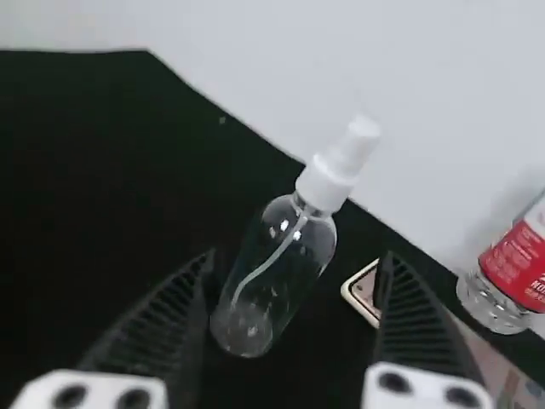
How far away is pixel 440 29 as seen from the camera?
1.134 feet

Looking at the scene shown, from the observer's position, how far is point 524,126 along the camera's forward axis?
333 millimetres

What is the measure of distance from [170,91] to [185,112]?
0.155ft

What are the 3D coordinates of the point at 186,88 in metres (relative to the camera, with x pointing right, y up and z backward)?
(-0.098, 0.136, -0.468)

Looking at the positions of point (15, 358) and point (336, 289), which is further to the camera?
point (336, 289)

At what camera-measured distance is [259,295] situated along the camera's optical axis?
0.192 m

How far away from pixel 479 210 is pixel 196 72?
371 millimetres

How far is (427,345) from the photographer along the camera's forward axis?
0.287 feet

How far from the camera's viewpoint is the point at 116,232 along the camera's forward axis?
0.258m

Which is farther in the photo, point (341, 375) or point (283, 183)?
point (283, 183)

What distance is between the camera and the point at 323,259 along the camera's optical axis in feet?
0.582

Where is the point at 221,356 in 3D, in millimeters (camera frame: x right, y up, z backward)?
(-25, -85, -210)

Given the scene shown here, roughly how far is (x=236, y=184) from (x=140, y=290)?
5.87 inches

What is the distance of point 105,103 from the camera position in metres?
0.387

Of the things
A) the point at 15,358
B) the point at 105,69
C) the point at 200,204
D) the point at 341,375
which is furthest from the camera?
the point at 105,69

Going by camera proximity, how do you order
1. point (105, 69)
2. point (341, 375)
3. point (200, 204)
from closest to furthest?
point (341, 375), point (200, 204), point (105, 69)

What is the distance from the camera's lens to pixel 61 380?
7.5 centimetres

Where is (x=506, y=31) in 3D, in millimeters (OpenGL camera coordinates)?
(199, 141, -322)

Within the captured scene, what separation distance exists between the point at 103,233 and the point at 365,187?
0.899 feet

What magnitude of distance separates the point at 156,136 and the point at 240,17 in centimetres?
18.7

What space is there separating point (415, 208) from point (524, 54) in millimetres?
161

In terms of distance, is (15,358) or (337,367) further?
(337,367)

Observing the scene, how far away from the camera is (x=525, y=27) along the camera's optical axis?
315 mm
